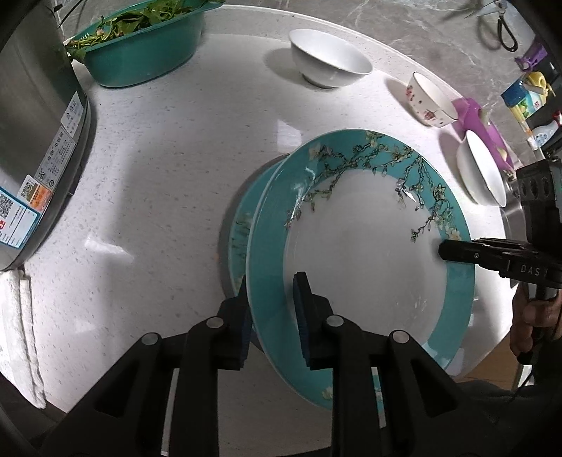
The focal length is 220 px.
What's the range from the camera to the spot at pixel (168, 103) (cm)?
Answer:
It's roughly 19.9 cm from the lens.
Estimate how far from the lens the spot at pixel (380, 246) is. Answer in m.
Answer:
About 0.180 m.
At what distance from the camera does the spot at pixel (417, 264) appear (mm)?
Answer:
I'd estimate 179 mm.
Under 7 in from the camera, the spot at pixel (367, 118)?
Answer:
no
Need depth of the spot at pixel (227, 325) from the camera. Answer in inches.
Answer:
The spot at pixel (227, 325) sits about 2.9 in away.
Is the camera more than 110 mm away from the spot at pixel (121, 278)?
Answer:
yes
